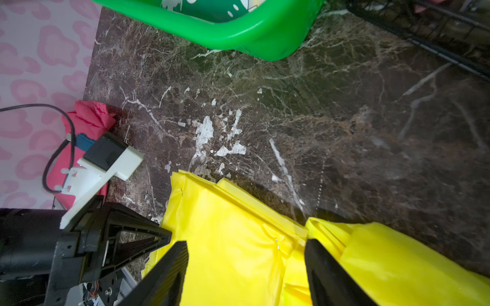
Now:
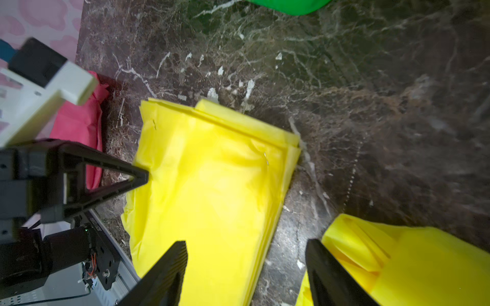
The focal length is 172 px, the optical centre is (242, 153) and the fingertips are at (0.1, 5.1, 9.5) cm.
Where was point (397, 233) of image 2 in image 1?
[351, 229]
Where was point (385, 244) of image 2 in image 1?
[342, 237]
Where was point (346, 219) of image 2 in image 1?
[314, 222]
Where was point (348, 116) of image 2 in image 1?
[314, 137]
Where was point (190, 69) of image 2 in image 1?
[188, 101]
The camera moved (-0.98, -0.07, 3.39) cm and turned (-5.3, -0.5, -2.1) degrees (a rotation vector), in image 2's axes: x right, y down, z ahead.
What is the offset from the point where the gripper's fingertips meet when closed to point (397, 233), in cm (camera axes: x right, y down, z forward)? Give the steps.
In image 1: (351, 229)
Lens distortion: small
Without the rotation = (351, 229) rotated by (5.3, 0.5, 2.1) degrees = (347, 215)
Parallax in x = 347 − 397 = -50 px
Pixels from centre = 347 − 242 = 105 px
Depth = (focal length × move right − pixels from centre × move ahead) ÷ parallax = (172 × (-0.98) − 105 × 3.39) ÷ (-50) = (-168.56 − 355.95) ÷ (-50) = -524.51 ÷ (-50) = 10.5 cm
Right of the camera ≈ 9.5 cm
Down from the camera ≈ 4.6 cm
Offset = (right, down, depth) − fingertips = (9.5, 4.6, 10.5) − (0.1, 5.1, 9.5) = (9.4, -0.5, 1.0) cm
Between the fingers? no
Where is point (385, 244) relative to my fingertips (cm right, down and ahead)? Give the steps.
In image 1: (342, 237)
Lens distortion: small
Without the rotation = (342, 237) rotated by (5.3, 0.5, 2.1) degrees = (337, 222)
Parallax in x = 337 − 385 = -48 px
Pixels from centre = 337 − 242 = 95 px
Depth = (focal length × move right − pixels from centre × move ahead) ÷ parallax = (172 × (-0.98) − 95 × 3.39) ÷ (-48) = (-168.56 − 322.05) ÷ (-48) = -490.61 ÷ (-48) = 10.2 cm
Right of the camera ≈ 8.5 cm
Down from the camera ≈ 5.1 cm
Offset = (right, down, depth) − fingertips = (8.5, 5.1, 10.2) − (0.1, 5.1, 9.5) = (8.4, 0.0, 0.7) cm
Between the fingers? no
